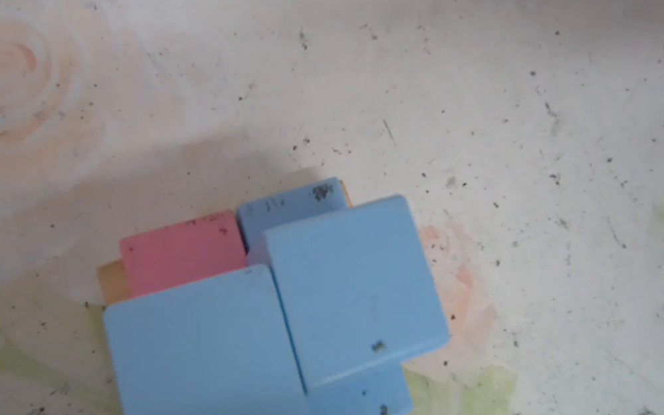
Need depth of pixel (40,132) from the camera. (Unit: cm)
13.0 centimeters

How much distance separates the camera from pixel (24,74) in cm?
13.3 centimeters

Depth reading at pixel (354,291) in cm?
8.4 centimeters

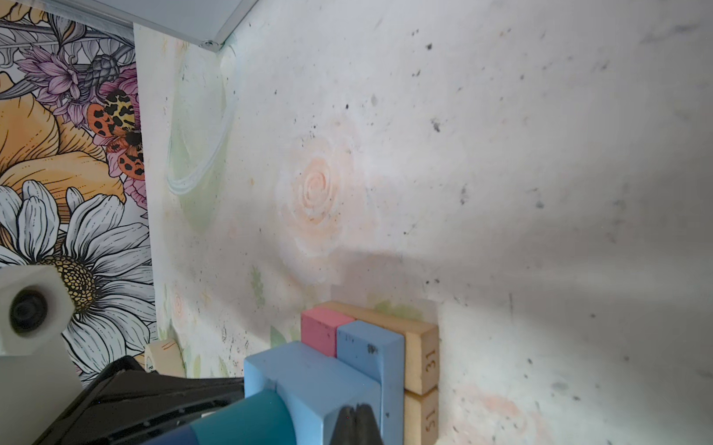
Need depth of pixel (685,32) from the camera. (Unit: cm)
8.0 centimeters

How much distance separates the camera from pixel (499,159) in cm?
11.0 centimeters

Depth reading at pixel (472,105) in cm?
11.8 centimeters

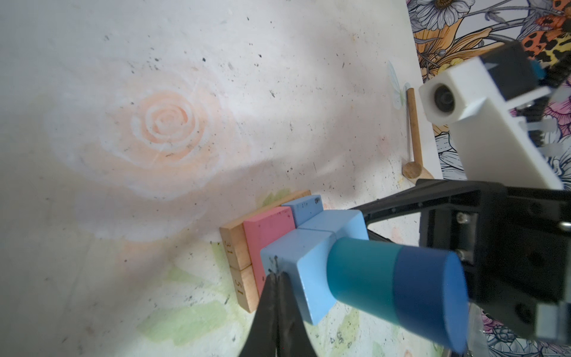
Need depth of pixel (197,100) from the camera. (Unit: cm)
13.0 centimeters

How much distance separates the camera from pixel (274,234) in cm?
11.7 centimeters

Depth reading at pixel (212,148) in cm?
13.2 centimeters

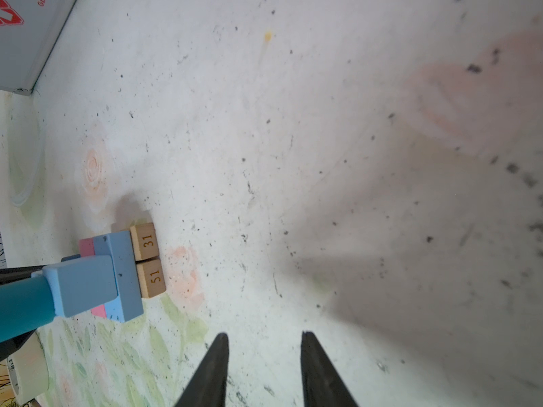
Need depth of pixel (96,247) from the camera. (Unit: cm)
16.6 centimeters

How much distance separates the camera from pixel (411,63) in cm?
8.4 centimeters

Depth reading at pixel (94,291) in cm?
14.2 centimeters

